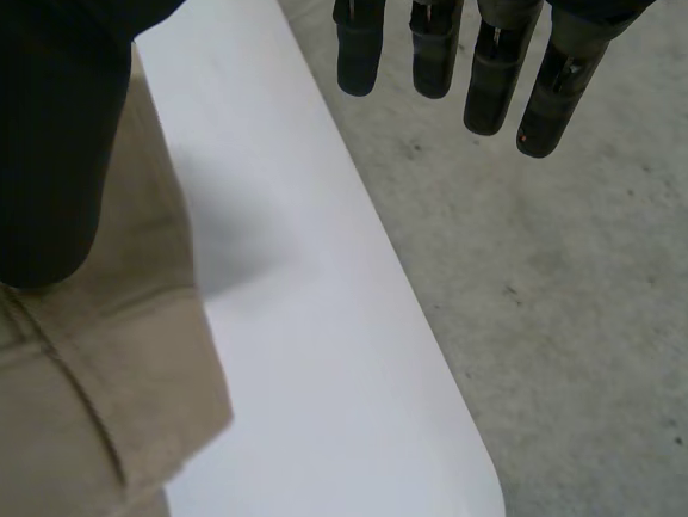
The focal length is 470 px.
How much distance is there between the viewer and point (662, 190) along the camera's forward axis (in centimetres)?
49.0

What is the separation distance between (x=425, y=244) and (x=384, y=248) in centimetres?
5.4

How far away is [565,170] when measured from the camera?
51.3 cm

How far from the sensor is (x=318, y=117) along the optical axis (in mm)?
527

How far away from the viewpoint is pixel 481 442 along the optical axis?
1.969 feet

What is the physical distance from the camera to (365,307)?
0.48m

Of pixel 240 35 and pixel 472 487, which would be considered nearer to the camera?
pixel 240 35

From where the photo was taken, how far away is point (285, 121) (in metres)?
0.46

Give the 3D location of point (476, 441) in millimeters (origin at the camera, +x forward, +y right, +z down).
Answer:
(590, 167, 230)

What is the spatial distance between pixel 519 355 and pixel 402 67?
36.8cm

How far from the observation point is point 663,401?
1.739 feet

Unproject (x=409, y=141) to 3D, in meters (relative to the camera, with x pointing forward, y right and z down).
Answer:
(0.557, 0.077, -0.138)

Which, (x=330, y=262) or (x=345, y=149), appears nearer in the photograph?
(x=330, y=262)

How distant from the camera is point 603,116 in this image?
0.49m

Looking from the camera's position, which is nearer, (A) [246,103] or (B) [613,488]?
(A) [246,103]

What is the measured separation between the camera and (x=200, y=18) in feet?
1.27

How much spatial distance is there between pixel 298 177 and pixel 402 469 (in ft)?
0.95

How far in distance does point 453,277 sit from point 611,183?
0.20 meters

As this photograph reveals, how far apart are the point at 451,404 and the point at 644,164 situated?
34.0cm

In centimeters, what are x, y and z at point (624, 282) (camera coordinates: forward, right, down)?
(51.9, 31.0, 2.7)

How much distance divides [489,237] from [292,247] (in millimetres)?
260
